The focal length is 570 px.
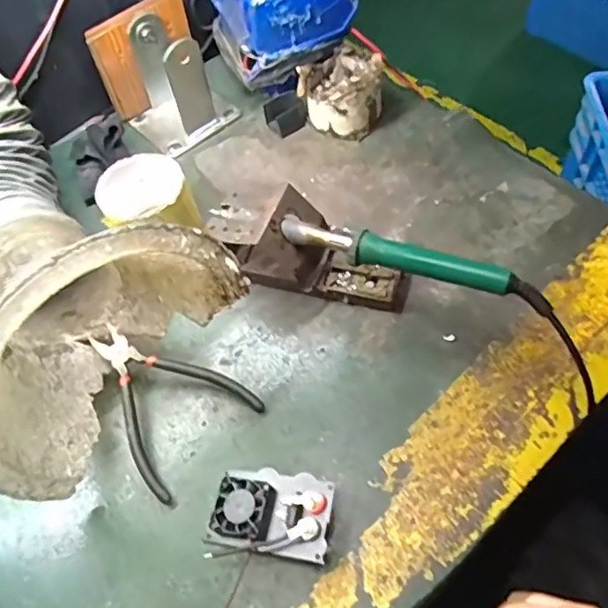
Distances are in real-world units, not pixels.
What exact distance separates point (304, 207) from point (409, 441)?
0.219 meters

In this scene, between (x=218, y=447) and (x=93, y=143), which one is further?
(x=93, y=143)

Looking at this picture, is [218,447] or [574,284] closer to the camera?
[218,447]

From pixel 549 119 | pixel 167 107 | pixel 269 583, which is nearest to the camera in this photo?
pixel 269 583

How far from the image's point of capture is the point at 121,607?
15.81 inches

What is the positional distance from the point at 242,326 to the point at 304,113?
27.5cm

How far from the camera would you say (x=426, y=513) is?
0.419m

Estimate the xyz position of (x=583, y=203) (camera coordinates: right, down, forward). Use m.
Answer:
(0.273, -0.098, 0.555)

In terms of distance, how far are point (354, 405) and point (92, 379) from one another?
0.218 m

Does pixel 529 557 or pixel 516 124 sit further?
pixel 516 124

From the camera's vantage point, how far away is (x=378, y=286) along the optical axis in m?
0.514

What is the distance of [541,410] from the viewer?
17.87 inches

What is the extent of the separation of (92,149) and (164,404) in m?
0.294

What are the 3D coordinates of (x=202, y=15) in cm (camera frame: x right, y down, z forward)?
(-12.3, -34.8, 68.6)

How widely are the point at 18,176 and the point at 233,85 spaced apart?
11.45 inches

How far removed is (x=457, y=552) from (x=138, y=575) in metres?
0.229

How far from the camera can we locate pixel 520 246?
544 millimetres

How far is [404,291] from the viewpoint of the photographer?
0.515 meters

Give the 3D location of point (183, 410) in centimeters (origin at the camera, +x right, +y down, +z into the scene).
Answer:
(-10.0, 8.9, 47.5)

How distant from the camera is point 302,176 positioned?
60.7 centimetres

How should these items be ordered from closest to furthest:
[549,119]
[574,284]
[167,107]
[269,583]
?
[269,583], [574,284], [167,107], [549,119]

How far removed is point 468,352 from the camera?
1.598 ft

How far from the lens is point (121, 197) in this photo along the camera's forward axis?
52.2 cm
